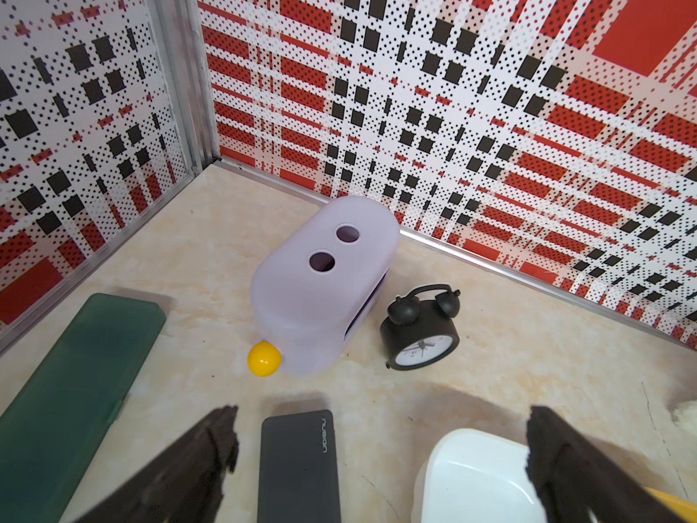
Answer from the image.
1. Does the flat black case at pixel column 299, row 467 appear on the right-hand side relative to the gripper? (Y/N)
N
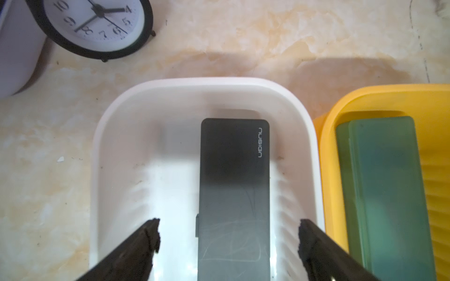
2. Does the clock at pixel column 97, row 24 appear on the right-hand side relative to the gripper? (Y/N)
N
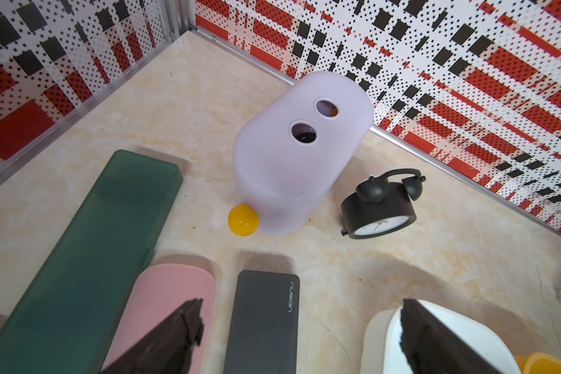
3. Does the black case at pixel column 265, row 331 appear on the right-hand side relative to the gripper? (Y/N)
N
